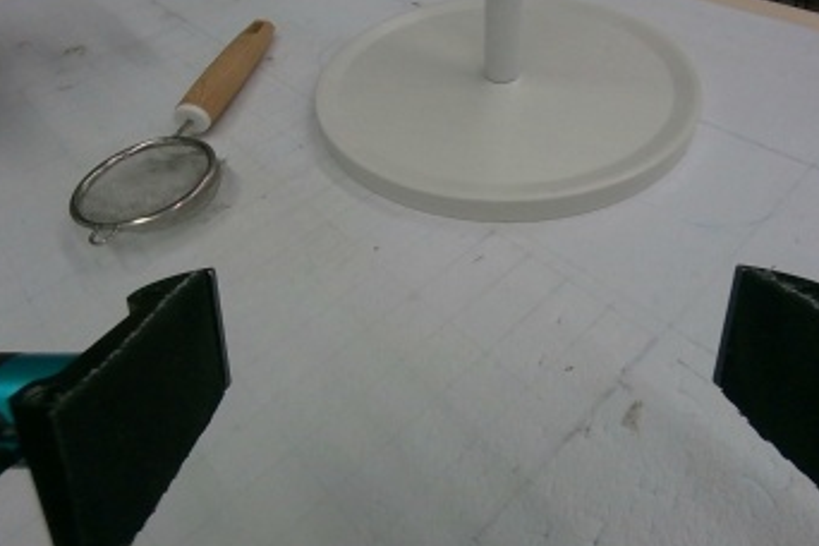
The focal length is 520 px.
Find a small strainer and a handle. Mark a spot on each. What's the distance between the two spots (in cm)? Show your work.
Small strainer: at (154, 183), depth ≈ 27.0 cm
Handle: at (204, 104), depth ≈ 28.9 cm
Offset across the image ≈ 5.1 cm
Depth offset = 28.9 − 27.0 = 1.9 cm
Straight-line distance = √(offset across the image² + depth offset²) = √(5.1² + 1.9²) = 5.4 cm
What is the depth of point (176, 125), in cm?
30.3
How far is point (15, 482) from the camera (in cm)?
17.1
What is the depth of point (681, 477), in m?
0.155
